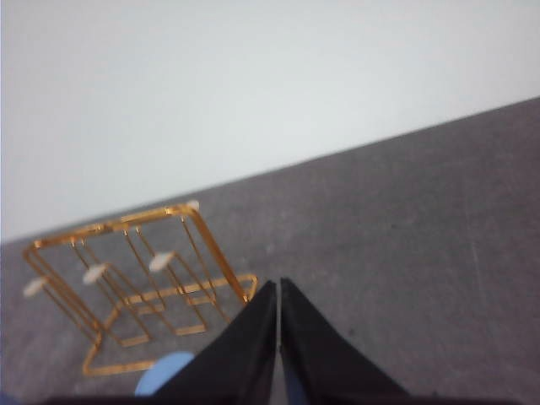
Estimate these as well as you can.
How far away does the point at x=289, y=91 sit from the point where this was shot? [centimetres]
Depth: 72.9 cm.
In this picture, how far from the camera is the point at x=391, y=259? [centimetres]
Its depth is about 47.9 cm.
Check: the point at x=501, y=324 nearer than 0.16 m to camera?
no
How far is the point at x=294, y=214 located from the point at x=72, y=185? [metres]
approx 0.574 m
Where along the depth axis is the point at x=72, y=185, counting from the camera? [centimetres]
Somewhere near 90.1 cm.
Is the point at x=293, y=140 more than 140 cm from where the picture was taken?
no
